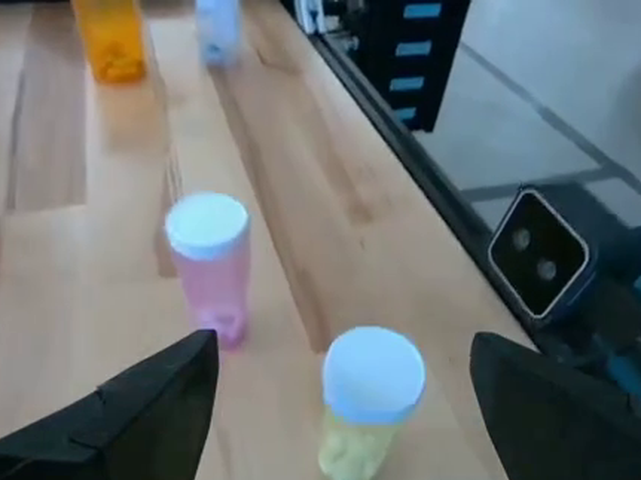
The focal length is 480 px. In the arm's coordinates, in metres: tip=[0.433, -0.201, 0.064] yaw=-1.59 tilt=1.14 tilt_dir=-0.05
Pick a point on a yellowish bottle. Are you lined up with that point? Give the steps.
Yellowish bottle: at (368, 409)
Going straight down, the gripper lands at: (347, 395)
Error right in the picture ≈ 0.004 m
Error up in the picture ≈ -0.004 m
Picture right, in the arm's axes = (cos(yaw), sin(yaw)) = (cos(-1.59), sin(-1.59)) = (-0.019, -1.000)
Picture up, in the arm's axes = (-sin(yaw), cos(yaw)) = (1.000, -0.019)
Move = error right × picture right + error up × picture up = 0.004 × (-0.019, -1.000) + (-0.004) × (1.000, -0.019) = (-0.004, -0.004) m
Target = tip + move = (0.433, -0.201) + (-0.004, -0.004) = (0.429, -0.205) m
Length of the move = √((-0.004)² + (-0.004)²) = 0.006 m
Lined up (within 0.02 m)? 0.006 < 0.02, so yes
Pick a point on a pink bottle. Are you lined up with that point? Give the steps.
Pink bottle: at (207, 268)
Going straight down, the gripper lands at: (347, 395)
Error right in the picture ≈ -0.044 m
Error up in the picture ≈ 0.050 m
Picture right, in the arm's axes = (cos(yaw), sin(yaw)) = (cos(-1.59), sin(-1.59)) = (-0.019, -1.000)
Picture up, in the arm's axes = (-sin(yaw), cos(yaw)) = (1.000, -0.019)
Move = error right × picture right + error up × picture up = -0.044 × (-0.019, -1.000) + 0.050 × (1.000, -0.019) = (0.051, 0.043) m
Target = tip + move = (0.433, -0.201) + (0.051, 0.043) = (0.484, -0.158) m
Length of the move = √(0.051² + 0.043²) = 0.067 m
Lined up (within 0.02 m)? 0.067 ≥ 0.02, so no
